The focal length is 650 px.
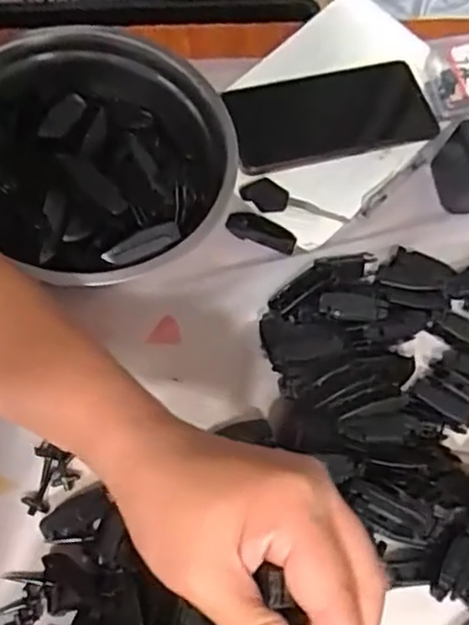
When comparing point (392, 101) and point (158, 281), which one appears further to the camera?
point (392, 101)

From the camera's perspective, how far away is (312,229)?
1.658 feet

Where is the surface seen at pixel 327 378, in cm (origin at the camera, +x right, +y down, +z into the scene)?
(5.9, 4.4, 42.6)

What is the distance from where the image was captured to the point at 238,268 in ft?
1.576

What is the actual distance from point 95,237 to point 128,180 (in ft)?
0.142

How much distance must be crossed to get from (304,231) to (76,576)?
29.4 centimetres

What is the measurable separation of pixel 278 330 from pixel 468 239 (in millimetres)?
182

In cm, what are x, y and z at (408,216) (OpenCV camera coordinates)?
(13.1, -7.1, 52.6)

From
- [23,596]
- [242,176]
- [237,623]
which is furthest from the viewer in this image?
[242,176]

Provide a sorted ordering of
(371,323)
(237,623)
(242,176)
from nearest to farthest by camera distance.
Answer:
(237,623) < (371,323) < (242,176)

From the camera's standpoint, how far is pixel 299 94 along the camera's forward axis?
551mm

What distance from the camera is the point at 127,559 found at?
366 mm

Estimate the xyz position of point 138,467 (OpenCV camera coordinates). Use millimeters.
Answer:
(-37, 59, 241)

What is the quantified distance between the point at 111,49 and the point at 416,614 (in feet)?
1.435

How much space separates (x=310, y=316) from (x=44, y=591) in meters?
0.251

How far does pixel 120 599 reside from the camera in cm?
35.0

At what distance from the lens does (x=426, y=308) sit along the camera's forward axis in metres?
0.484

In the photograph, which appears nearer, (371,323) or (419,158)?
(371,323)

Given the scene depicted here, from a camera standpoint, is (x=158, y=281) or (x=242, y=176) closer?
(x=158, y=281)

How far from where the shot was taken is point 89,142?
43.2 cm

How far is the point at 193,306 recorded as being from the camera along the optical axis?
455 mm

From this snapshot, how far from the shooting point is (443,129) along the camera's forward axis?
0.568 metres

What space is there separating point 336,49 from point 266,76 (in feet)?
0.206
